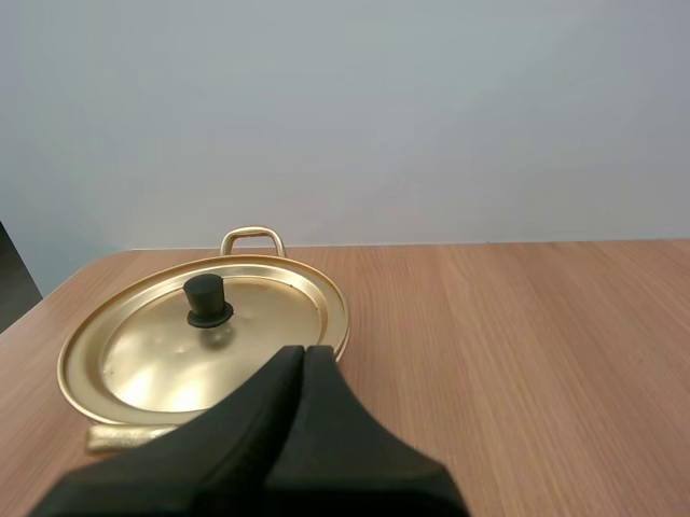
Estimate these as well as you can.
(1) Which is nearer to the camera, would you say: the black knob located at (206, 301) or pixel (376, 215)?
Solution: black knob located at (206, 301)
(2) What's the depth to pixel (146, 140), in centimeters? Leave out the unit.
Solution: 44.9
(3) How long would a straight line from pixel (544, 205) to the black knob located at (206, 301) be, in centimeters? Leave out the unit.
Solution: 38.4
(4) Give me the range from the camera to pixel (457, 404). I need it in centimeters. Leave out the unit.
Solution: 28.4
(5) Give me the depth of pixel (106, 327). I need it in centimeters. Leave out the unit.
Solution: 24.3
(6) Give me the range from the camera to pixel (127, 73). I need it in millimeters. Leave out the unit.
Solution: 414
